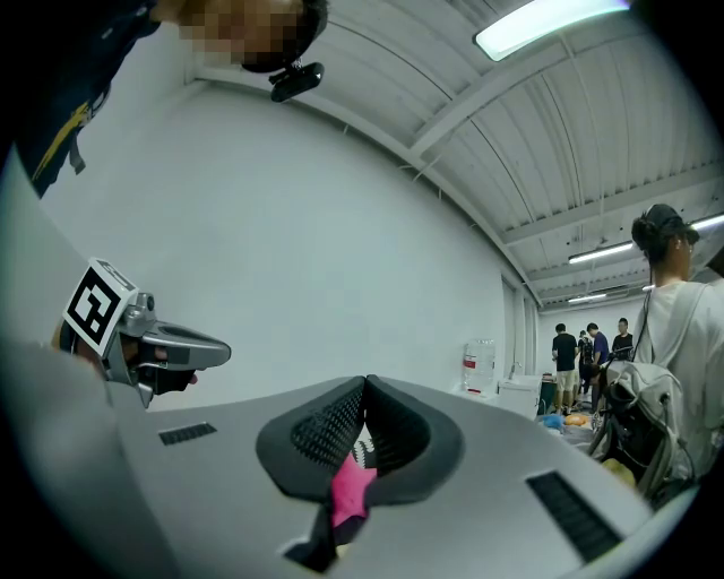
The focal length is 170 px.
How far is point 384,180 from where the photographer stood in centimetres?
136.5

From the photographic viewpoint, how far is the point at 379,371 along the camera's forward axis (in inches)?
39.27

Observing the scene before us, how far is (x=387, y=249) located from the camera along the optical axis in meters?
1.21

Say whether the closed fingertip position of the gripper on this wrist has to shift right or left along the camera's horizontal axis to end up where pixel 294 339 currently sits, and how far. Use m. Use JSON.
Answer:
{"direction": "left", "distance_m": 0.335}

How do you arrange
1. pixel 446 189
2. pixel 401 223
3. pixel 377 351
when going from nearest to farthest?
1. pixel 377 351
2. pixel 401 223
3. pixel 446 189

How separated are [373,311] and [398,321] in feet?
0.71

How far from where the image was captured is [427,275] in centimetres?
141.6

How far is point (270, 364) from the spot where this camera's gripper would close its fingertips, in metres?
0.78

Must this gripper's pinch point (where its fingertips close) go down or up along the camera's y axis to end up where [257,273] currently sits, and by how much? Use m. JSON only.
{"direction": "up", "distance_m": 0.145}

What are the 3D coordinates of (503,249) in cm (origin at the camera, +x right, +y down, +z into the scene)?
(258.0, -79.9, 259.8)

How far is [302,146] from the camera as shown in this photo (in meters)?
0.98

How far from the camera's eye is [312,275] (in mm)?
884

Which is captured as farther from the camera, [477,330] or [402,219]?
[477,330]

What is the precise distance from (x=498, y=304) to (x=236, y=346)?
3.31 m

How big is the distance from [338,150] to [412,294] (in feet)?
4.33

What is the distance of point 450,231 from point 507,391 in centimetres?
250.6

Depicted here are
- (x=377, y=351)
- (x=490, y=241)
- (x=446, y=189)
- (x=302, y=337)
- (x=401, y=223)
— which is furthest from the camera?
(x=490, y=241)

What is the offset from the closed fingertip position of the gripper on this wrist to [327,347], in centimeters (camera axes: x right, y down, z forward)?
(-19.0, 23.8, 74.9)

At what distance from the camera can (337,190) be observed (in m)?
1.07

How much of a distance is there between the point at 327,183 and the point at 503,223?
9.546ft

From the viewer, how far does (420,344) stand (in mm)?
1229

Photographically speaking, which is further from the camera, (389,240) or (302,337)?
(389,240)

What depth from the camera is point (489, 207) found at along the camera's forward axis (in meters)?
2.06

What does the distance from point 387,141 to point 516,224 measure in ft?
8.44

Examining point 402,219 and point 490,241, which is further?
point 490,241

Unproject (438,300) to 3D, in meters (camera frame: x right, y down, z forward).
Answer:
(0.654, 0.072, 1.448)

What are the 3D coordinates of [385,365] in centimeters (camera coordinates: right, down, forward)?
(12.8, 46.8, 102.7)
